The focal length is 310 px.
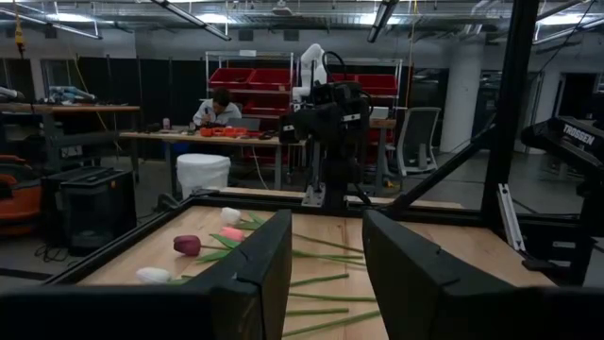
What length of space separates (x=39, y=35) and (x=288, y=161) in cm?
439.9

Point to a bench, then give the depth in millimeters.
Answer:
[247, 141], 2712 millimeters

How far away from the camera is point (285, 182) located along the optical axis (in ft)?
11.529

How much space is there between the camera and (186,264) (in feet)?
1.682

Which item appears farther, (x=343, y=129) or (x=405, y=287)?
(x=343, y=129)

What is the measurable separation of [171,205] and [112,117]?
10.719 feet

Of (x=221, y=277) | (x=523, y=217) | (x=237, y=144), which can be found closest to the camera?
(x=221, y=277)

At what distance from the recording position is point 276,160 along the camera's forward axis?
302.5cm

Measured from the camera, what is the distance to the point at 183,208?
2.478 feet

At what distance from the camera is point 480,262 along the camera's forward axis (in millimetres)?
551

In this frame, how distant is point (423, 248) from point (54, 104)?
3.964 meters

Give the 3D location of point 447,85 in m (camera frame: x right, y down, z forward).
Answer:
(2.300, -1.398, 4.861)

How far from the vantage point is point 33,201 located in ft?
7.394

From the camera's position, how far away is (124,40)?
4711mm

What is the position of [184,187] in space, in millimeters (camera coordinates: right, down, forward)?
(-1024, 125, 2609)

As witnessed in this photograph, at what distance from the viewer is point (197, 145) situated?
303.9 cm

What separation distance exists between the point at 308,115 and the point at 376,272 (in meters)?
0.465

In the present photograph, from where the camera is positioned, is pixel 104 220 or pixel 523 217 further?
pixel 104 220
